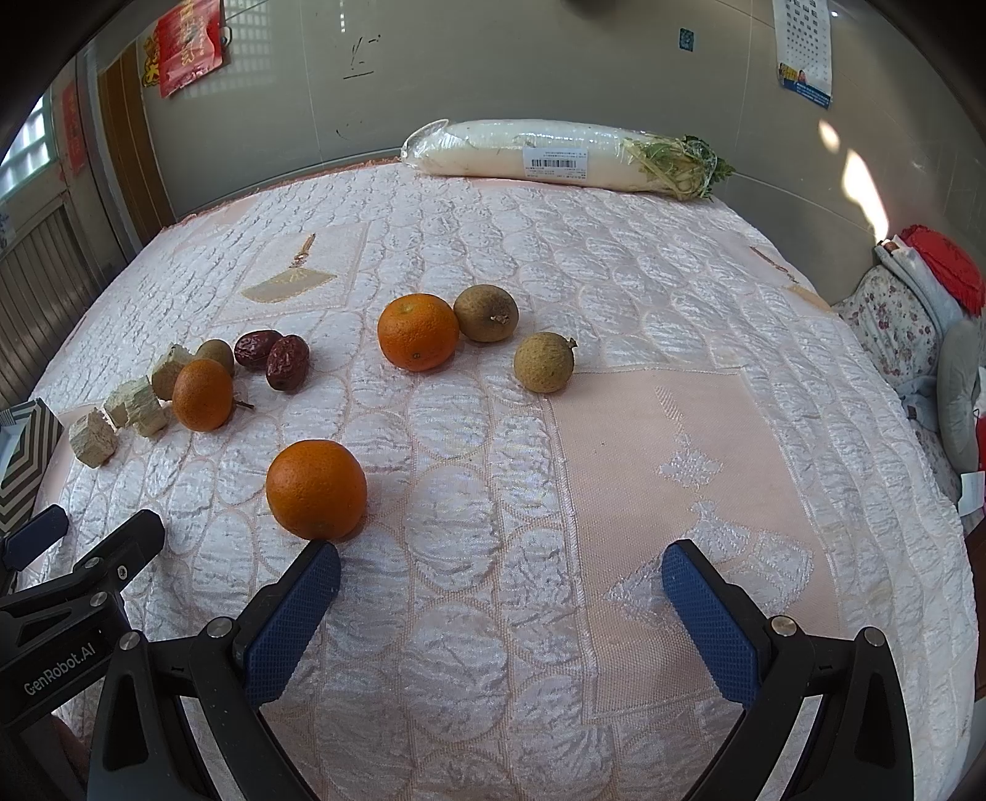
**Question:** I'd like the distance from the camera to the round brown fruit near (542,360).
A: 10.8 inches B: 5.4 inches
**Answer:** B

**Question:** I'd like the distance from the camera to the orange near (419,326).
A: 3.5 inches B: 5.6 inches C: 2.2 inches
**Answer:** B

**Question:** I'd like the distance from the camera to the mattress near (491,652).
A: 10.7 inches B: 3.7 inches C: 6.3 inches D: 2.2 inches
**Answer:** B

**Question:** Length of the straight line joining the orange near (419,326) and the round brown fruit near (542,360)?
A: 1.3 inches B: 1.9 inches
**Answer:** B

